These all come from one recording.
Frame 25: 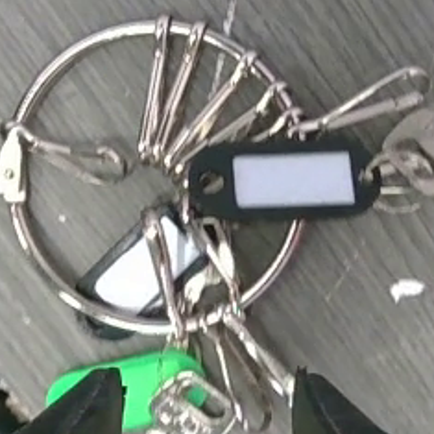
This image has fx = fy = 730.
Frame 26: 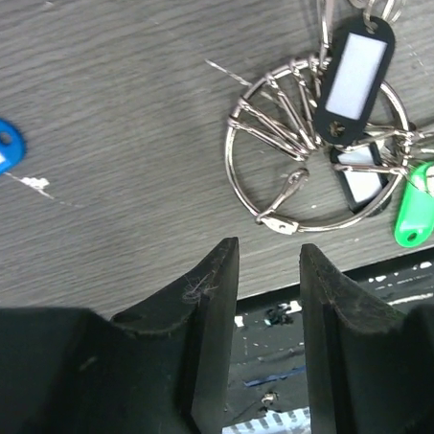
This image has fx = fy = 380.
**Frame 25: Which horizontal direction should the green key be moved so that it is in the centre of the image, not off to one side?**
right

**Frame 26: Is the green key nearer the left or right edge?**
right

